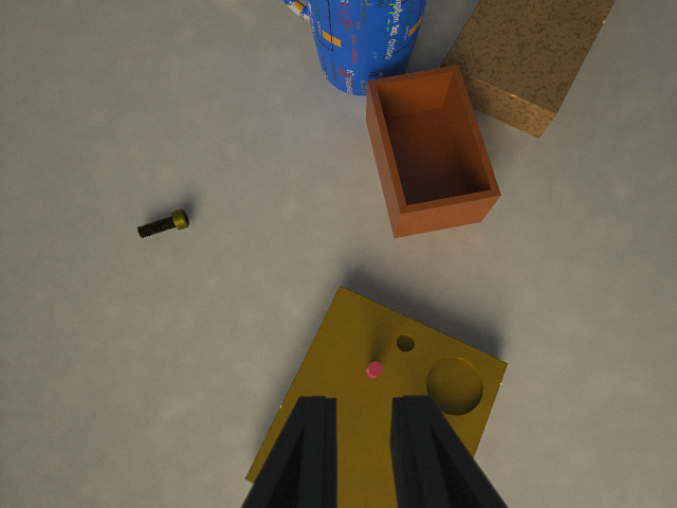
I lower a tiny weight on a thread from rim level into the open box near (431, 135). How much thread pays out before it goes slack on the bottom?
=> 4.4 centimetres
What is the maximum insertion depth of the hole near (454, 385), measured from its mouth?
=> 0.6 centimetres
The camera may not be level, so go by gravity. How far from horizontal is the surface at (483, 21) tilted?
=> 0°
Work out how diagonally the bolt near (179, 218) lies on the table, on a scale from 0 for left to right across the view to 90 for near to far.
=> 19°
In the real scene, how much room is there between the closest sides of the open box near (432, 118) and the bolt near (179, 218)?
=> 15.7 centimetres
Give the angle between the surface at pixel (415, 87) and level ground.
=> 90°
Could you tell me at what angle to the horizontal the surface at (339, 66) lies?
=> 85°
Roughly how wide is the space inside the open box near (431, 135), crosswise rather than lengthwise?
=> 5.9 centimetres
